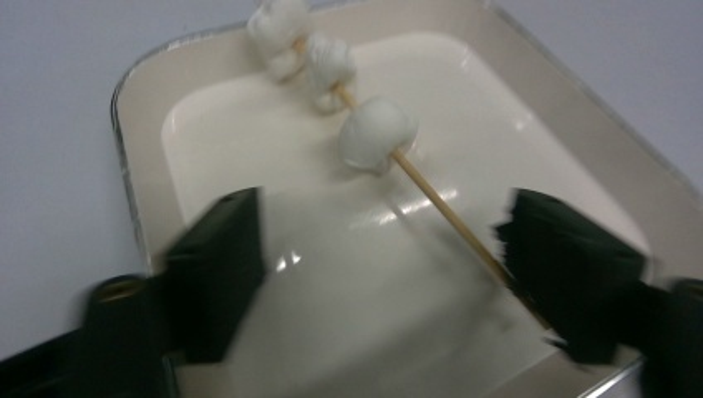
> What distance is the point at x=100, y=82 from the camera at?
5.6 in, roughly.
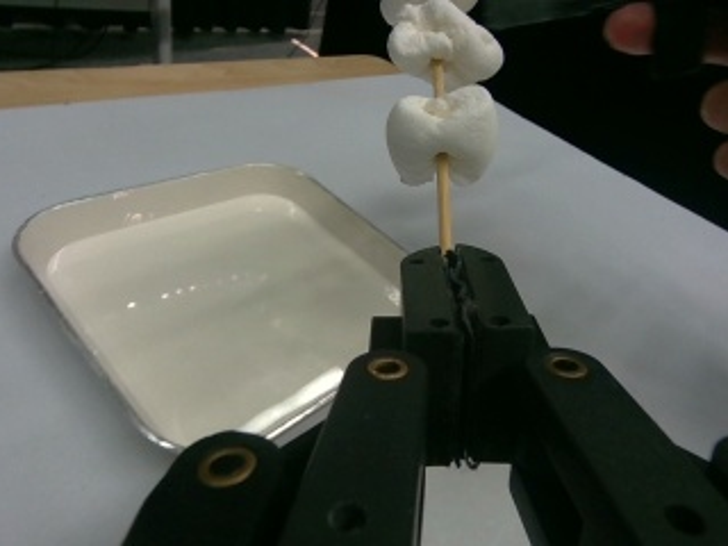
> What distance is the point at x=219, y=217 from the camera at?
11.0 in, roughly.
